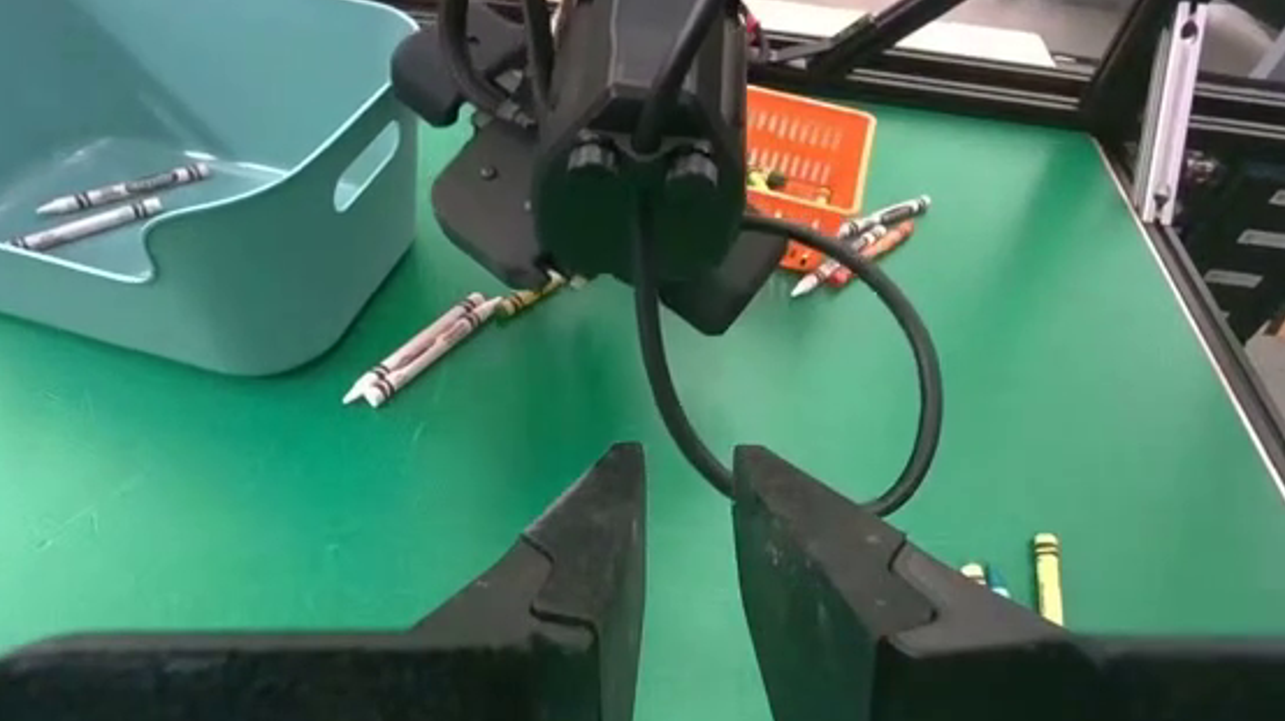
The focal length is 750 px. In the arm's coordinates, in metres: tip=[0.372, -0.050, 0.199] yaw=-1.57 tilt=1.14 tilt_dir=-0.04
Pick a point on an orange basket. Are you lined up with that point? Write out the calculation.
Orange basket: at (810, 137)
Going straight down, the gripper lands: below the image
Gap right in the image ≈ 0.122 m
Gap up in the image ≈ 0.376 m
Image right, in the arm's axes = (cos(yaw), sin(yaw)) = (cos(-1.57), sin(-1.57)) = (0.001, -1.000)
Image up, in the arm's axes = (-sin(yaw), cos(yaw)) = (1.000, 0.001)
Move = gap right × image right + gap up × image up = 0.122 × (0.001, -1.000) + 0.376 × (1.000, 0.001) = (0.376, -0.122) m
Goal = tip + move = (0.372, -0.050) + (0.376, -0.122) = (0.748, -0.172) m
Length of the move = √(0.376² + (-0.122)²) = 0.395 m
Lined up (within 0.02 m)? 0.395 ≥ 0.02, so no
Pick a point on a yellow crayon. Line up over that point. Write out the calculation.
Yellow crayon: at (1047, 545)
Going straight down, the gripper lands: below the image
Gap right in the image ≈ 0.191 m
Gap up in the image ≈ 0.106 m
Image right, in the arm's axes = (cos(yaw), sin(yaw)) = (cos(-1.57), sin(-1.57)) = (0.001, -1.000)
Image up, in the arm's axes = (-sin(yaw), cos(yaw)) = (1.000, 0.001)
Move = gap right × image right + gap up × image up = 0.191 × (0.001, -1.000) + 0.106 × (1.000, 0.001) = (0.106, -0.191) m
Goal = tip + move = (0.372, -0.050) + (0.106, -0.191) = (0.478, -0.241) m
Length of the move = √(0.106² + (-0.191)²) = 0.218 m
Already lined up (within 0.02 m)? 0.218 ≥ 0.02, so no
